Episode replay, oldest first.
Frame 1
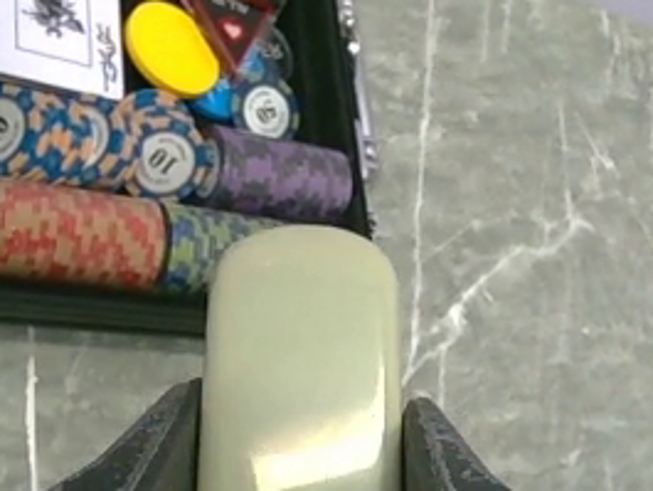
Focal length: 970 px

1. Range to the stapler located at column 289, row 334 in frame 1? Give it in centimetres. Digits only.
13.3
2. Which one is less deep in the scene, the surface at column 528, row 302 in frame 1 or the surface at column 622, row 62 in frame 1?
surface at column 528, row 302 in frame 1
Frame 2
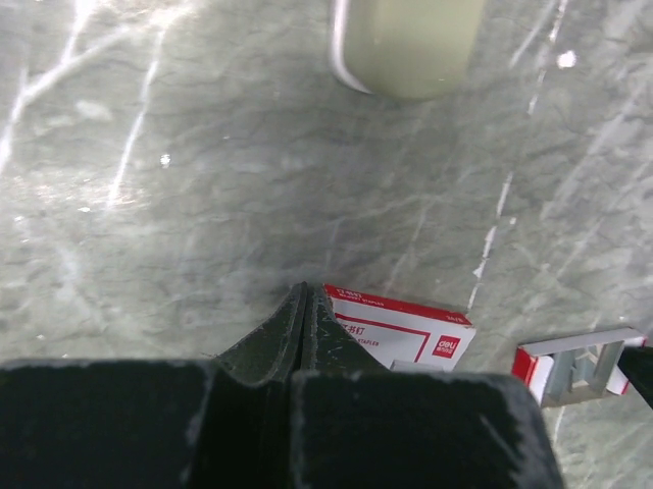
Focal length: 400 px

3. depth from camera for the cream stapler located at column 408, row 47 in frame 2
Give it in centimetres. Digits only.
9.1
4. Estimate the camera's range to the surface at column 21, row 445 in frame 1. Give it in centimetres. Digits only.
37.4
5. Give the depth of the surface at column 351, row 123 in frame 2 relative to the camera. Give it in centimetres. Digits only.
13.2
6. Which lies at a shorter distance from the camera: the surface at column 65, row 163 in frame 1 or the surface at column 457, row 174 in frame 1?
surface at column 65, row 163 in frame 1
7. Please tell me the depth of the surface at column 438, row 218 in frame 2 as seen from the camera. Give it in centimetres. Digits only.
15.4
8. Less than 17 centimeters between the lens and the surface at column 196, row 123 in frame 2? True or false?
True.
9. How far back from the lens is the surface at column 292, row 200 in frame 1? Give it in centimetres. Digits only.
44.6
